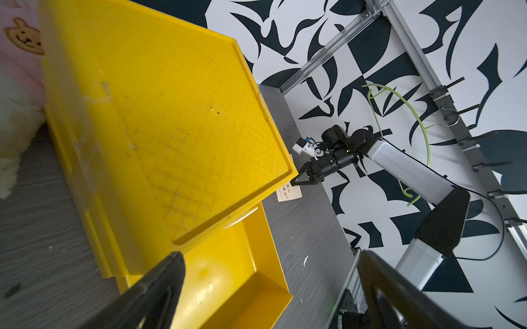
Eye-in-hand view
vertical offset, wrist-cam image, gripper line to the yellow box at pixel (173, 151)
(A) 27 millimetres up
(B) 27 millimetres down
A

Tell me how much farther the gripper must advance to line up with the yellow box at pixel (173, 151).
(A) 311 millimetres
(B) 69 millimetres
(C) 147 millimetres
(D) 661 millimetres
B

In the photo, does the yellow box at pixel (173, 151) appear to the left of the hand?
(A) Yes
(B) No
A

